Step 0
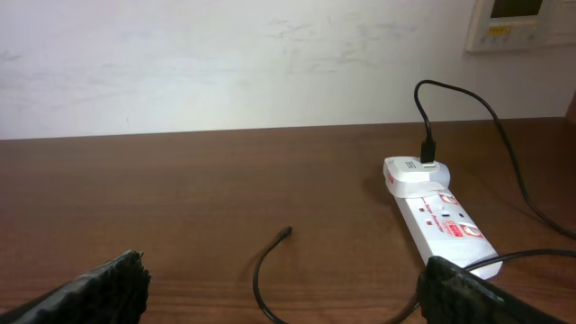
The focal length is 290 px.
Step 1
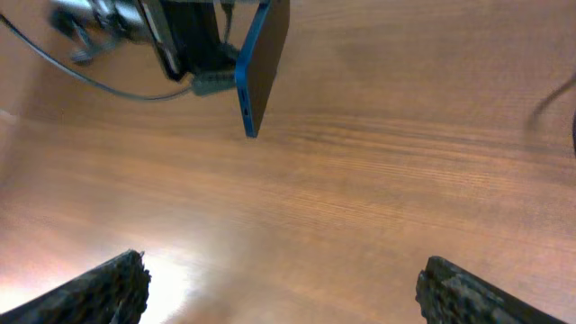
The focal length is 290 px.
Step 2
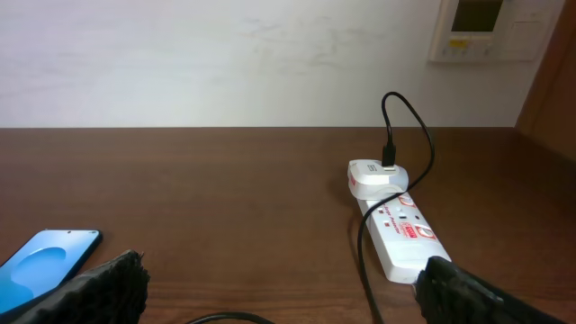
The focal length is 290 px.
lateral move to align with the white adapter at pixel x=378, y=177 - 11.2cm to the right
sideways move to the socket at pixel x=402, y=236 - 12.4cm to the right
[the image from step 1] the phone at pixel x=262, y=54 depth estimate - 22.6cm
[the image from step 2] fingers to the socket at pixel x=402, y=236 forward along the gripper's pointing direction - 17.9cm
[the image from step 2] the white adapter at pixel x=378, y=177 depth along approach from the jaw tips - 24.6cm
